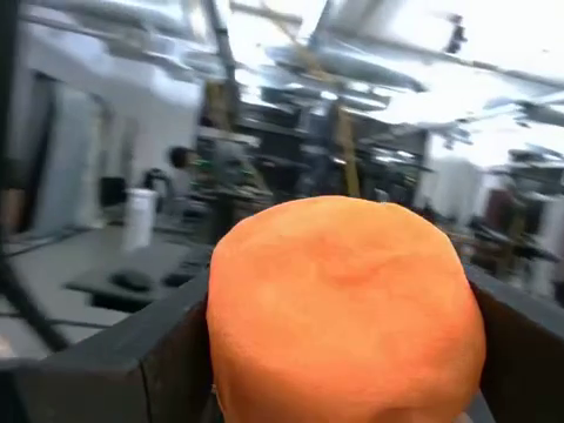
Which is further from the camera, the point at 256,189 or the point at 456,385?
the point at 256,189

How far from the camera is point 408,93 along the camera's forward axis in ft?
15.630

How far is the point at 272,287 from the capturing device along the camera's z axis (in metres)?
0.081

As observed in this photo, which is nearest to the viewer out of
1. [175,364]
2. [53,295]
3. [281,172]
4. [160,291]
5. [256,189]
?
[175,364]

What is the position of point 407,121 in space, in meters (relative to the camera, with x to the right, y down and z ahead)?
(1.641, -1.176, 4.893)

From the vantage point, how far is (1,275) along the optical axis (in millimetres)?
538

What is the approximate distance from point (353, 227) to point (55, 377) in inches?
2.44

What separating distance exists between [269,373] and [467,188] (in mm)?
5515

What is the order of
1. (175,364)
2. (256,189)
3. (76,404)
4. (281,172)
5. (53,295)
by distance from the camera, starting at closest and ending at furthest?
(76,404)
(175,364)
(53,295)
(256,189)
(281,172)

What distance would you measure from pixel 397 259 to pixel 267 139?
15.142ft

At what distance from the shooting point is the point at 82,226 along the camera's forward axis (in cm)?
457.6

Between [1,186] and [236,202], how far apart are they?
127.90 inches

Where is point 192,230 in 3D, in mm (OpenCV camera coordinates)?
(-957, 209, 4166)

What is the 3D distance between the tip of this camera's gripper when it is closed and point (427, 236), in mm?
29

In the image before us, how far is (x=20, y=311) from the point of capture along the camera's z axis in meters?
0.548

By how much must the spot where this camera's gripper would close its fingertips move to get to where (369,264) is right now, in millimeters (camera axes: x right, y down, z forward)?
(1, -8, -26)

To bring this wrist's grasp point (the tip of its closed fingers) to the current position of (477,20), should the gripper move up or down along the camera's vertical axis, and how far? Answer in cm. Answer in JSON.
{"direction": "up", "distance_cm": 187.1}

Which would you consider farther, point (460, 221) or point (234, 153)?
point (460, 221)

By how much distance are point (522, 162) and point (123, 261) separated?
16.462ft

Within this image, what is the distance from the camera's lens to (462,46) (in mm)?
3940

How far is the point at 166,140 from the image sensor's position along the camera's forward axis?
4779 mm

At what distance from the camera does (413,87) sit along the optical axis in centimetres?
469.4

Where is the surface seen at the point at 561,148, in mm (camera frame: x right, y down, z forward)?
(3380, -763, 4369)

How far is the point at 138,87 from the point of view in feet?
15.443

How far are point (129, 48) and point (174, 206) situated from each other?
6.724ft

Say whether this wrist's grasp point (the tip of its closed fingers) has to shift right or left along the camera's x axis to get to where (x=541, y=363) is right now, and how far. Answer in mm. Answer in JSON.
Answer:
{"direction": "right", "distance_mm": 30}

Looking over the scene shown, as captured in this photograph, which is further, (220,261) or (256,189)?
(256,189)
